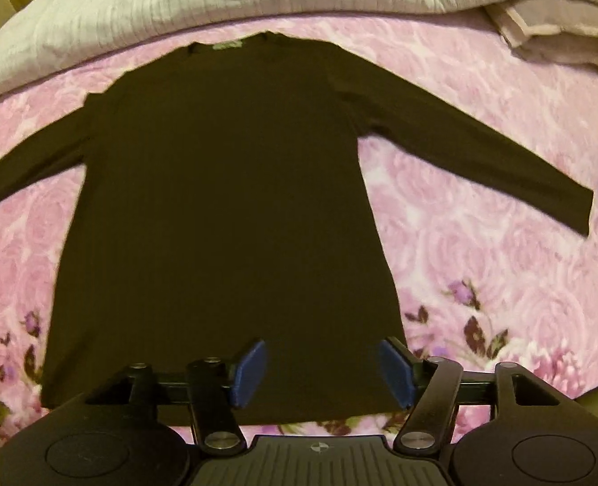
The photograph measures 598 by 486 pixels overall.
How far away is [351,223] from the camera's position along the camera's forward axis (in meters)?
0.390

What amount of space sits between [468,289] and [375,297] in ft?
0.391

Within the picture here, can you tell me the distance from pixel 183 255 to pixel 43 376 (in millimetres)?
261

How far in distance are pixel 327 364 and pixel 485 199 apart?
0.310m

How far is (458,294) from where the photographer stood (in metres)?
0.357

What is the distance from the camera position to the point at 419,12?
0.575 m

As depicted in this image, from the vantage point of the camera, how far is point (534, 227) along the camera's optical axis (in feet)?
1.297

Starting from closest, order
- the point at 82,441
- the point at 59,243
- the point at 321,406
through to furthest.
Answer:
the point at 82,441 → the point at 321,406 → the point at 59,243

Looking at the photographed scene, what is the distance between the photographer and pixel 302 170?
42.1 cm

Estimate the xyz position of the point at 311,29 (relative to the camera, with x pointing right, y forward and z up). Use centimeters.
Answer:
(2.0, 55.3, 42.4)

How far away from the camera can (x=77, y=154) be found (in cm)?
44.2

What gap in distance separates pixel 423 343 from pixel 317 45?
51.7 cm

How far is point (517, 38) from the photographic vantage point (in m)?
0.546

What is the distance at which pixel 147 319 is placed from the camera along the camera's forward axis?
1.135ft

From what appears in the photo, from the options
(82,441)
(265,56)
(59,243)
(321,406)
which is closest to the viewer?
(82,441)

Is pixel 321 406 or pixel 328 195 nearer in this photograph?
pixel 321 406

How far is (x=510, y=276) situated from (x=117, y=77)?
0.750 metres

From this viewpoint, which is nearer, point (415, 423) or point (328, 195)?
point (415, 423)

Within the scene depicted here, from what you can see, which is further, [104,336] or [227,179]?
[227,179]

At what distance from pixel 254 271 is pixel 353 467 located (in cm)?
32.6

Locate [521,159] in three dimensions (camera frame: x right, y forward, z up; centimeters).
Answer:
(35.7, 43.7, 14.3)

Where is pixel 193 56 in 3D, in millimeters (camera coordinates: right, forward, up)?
(-198, 526, 351)

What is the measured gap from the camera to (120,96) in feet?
1.620
